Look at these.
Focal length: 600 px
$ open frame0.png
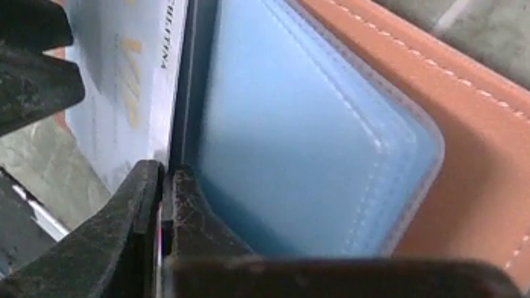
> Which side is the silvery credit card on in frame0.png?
Left.
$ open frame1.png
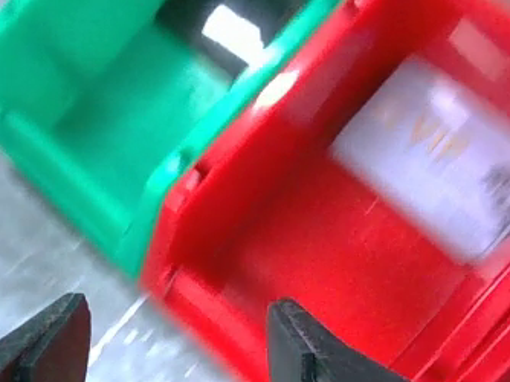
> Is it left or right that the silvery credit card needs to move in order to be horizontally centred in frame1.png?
Left.
